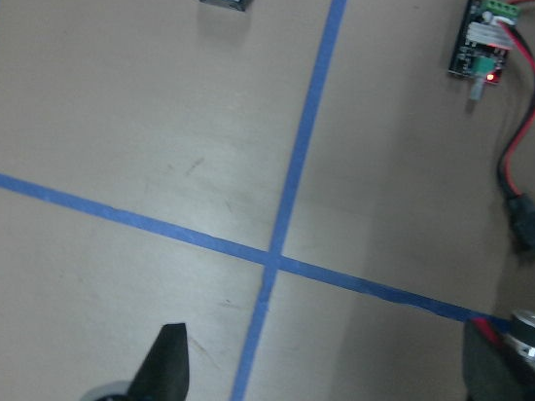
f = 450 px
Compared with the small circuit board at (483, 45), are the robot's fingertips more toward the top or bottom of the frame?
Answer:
bottom
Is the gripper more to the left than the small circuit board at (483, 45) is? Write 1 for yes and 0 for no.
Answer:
1
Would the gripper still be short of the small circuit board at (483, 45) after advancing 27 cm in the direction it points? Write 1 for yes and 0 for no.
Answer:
0
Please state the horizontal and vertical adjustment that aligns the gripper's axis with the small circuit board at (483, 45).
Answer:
right 11.7 cm and up 12.3 cm
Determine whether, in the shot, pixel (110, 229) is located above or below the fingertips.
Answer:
above
